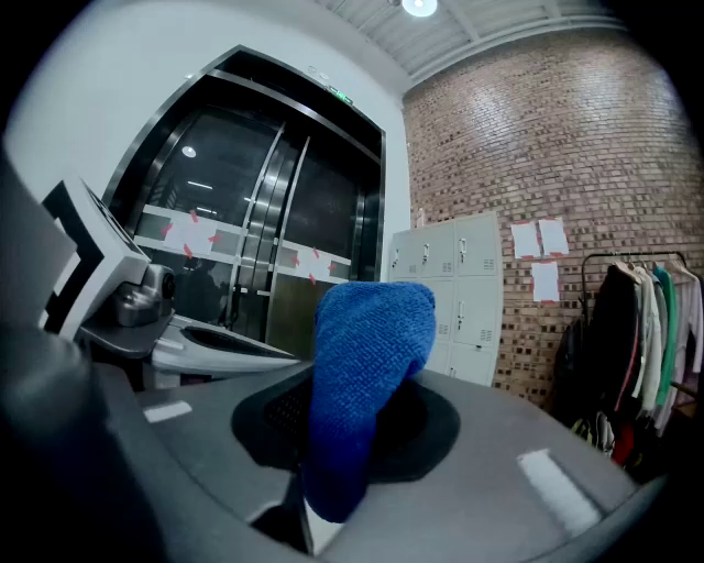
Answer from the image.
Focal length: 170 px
Tell me the distance from the camera to the spot at pixel (277, 249). Measure in centimetres.
Answer:
114.1
Give a pixel on a blue cloth, and its distance along the optical axis in centimetres.
Answer:
(363, 379), 6.7 cm
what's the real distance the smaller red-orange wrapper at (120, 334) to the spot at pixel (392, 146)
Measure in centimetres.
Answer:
smaller red-orange wrapper not visible
Judging from the image, how far is the spot at pixel (343, 231) from the spot at pixel (457, 306)? Measure in centimetres.
Answer:
114.6
does the lockers at (453, 291) sit further than 200 cm away from the lens
Answer:
no
